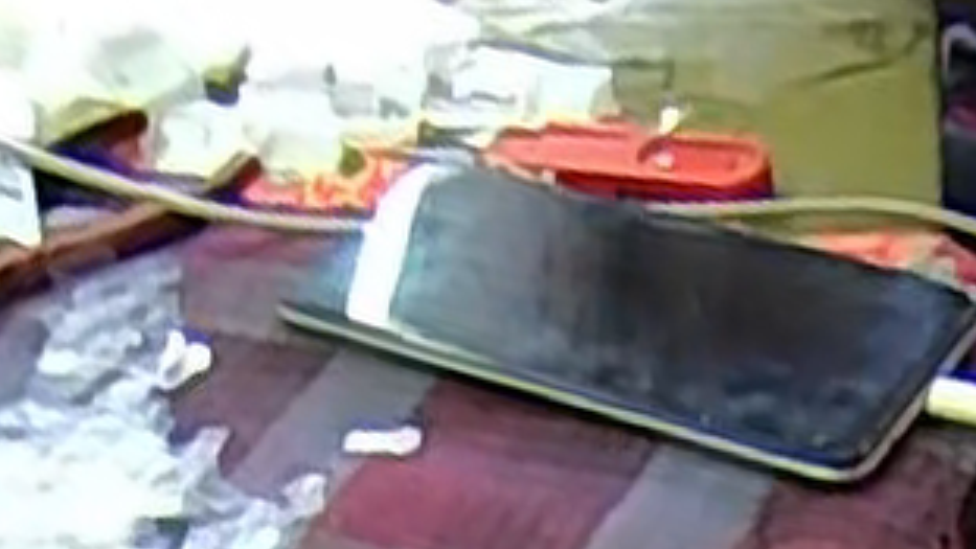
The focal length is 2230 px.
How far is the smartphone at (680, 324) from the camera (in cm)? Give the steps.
Edge pixels: (341, 244), (926, 400)
Physical size across the line of sight ≈ 14.9 cm
Size in pixels = √((926 - 341)² + (400 - 244)²) = 605 px
Distance = focal length × physical size / size in pixels = 2230 × 14.9 / 605 = 54.9 cm
